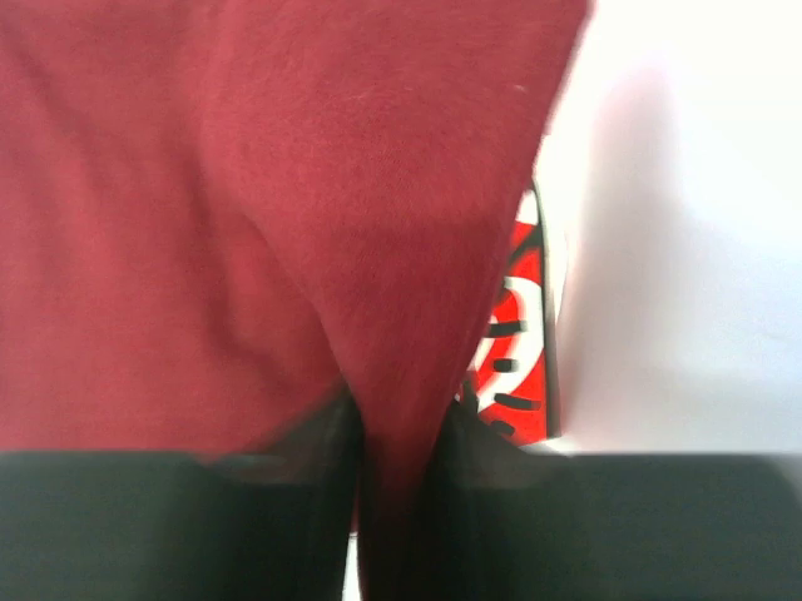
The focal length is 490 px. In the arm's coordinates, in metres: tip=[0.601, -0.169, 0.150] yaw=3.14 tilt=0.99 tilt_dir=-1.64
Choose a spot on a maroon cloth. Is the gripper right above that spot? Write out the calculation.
Maroon cloth: at (213, 234)
Where the gripper would land: (396, 369)
Offset right in the image ≈ -0.064 m
Offset up in the image ≈ 0.048 m
Image right, in the arm's axes = (cos(yaw), sin(yaw)) = (cos(3.14), sin(3.14)) = (-1.000, 0.002)
Image up, in the arm's axes = (-sin(yaw), cos(yaw)) = (-0.002, -1.000)
Move = offset right · image right + offset up · image up = -0.064 · (-1.000, 0.002) + 0.048 · (-0.002, -1.000) = (0.064, -0.048) m
New position = tip + move = (0.601, -0.169) + (0.064, -0.048) = (0.665, -0.217) m
Length of the move = √(0.064² + (-0.048)²) = 0.080 m
Lined up (within 0.02 m)? 0.080 ≥ 0.02, so no
